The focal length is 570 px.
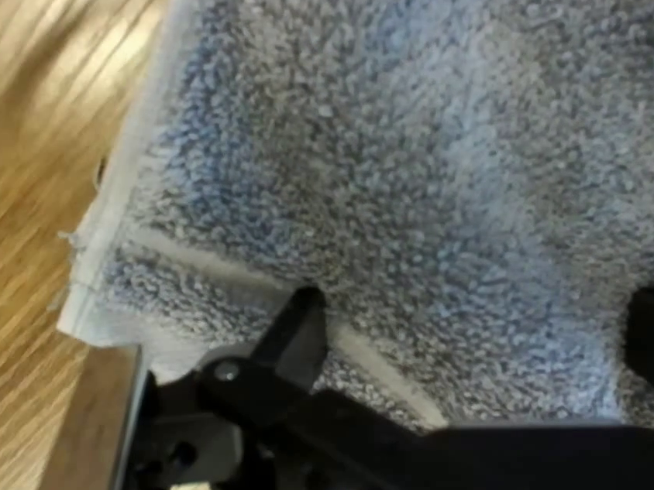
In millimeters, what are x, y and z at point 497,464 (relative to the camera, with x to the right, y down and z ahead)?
(25, 32, 81)

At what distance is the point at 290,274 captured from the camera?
0.155 metres

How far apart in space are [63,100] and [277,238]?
0.221 feet

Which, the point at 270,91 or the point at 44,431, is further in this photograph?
the point at 44,431

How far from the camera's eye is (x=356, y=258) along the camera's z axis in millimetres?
150

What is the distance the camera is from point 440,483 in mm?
72

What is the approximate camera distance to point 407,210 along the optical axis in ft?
0.461

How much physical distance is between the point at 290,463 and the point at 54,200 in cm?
11.4

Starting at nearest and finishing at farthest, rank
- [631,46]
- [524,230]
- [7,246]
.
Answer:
[631,46] < [524,230] < [7,246]

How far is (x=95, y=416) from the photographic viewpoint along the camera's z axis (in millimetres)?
100

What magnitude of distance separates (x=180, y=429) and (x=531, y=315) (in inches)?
3.74

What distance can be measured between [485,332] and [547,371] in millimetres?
23

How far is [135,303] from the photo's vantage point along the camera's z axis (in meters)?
0.157

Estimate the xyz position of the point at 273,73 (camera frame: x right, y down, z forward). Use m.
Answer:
(-0.012, -0.039, 0.130)

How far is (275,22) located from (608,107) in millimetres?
78

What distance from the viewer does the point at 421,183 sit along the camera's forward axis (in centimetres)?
13.7

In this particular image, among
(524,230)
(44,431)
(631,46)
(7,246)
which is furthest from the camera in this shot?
(44,431)

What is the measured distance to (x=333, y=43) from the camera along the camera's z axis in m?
0.125

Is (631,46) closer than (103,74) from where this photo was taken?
Yes

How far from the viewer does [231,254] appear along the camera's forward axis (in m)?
0.154

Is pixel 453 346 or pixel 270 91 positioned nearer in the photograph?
pixel 270 91

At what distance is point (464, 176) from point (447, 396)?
6.9 cm

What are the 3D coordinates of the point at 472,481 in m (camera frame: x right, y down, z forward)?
(0.019, 0.030, 0.072)
